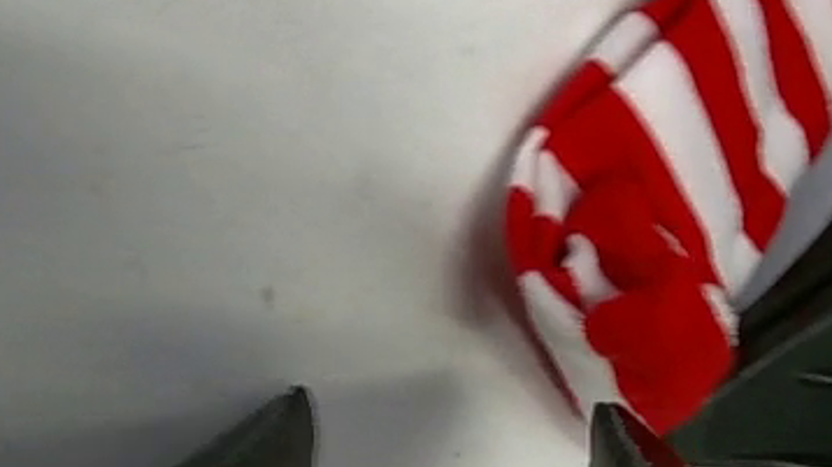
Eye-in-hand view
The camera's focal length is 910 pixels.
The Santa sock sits 18.7 cm from the camera.
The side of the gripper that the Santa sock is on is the right.
